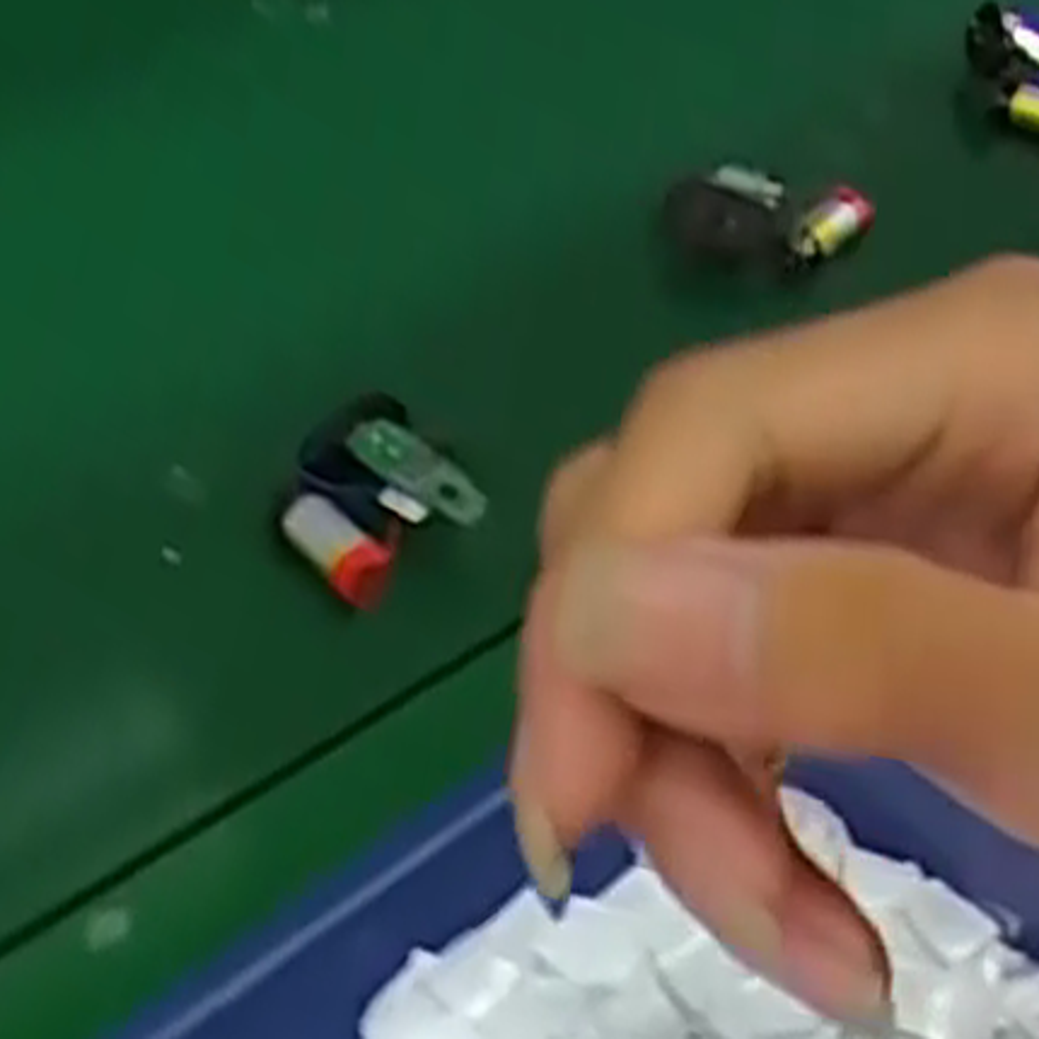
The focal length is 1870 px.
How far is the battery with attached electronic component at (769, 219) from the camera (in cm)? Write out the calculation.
Endpoints: (665, 194), (865, 233)
True size ≈ 6.3 cm
Size in the image = √((865 − 665)² + (233 − 194)²) = 204 px
Distance = focal length × true size / size in the image = 1870 × 6.3 / 204 = 57.8 cm
